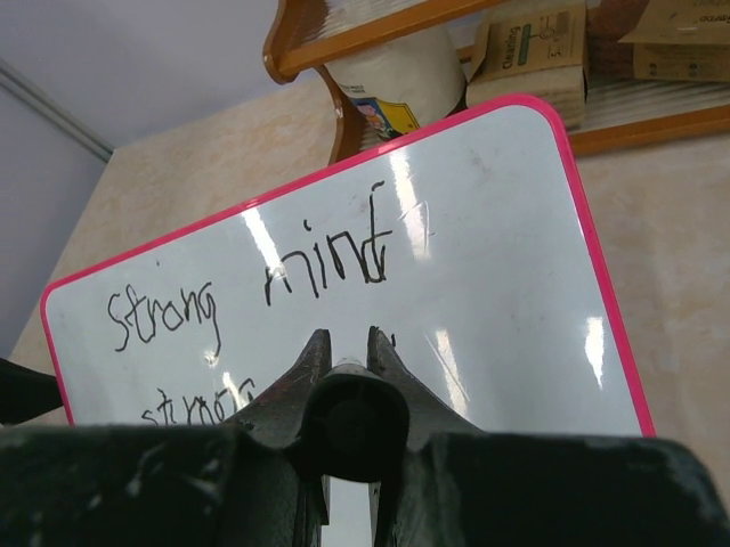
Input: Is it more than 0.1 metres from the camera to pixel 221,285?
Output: yes
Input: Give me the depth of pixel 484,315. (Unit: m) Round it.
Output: Looks like 0.24 metres.
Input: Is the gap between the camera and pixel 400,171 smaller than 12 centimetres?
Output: no
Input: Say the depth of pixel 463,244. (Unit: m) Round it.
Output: It's 0.24 metres away.
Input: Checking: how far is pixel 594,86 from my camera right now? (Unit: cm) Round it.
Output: I'd say 43 centimetres.
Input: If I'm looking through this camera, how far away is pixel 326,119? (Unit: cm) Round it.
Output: It's 63 centimetres away.
